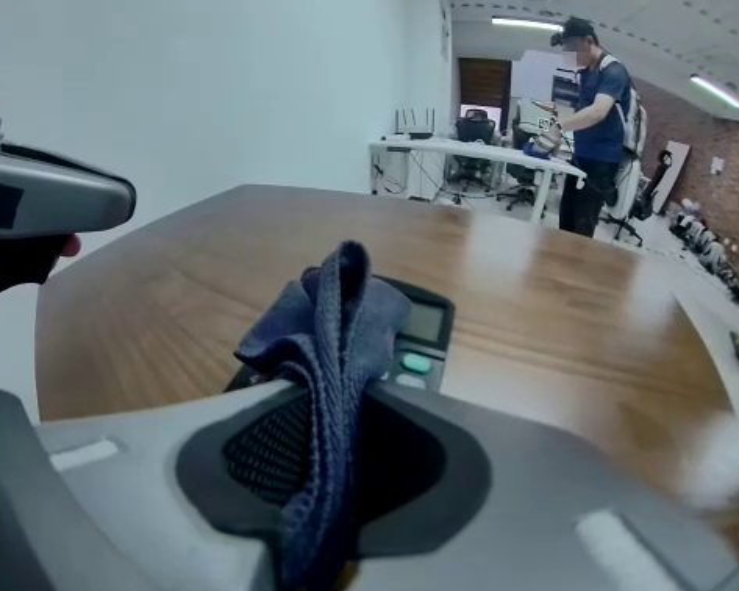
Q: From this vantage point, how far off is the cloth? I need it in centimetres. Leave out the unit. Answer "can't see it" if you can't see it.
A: 9.7
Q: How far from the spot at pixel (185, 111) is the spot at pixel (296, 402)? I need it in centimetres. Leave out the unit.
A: 81.4
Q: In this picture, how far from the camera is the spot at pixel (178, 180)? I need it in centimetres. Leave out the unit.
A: 50.3
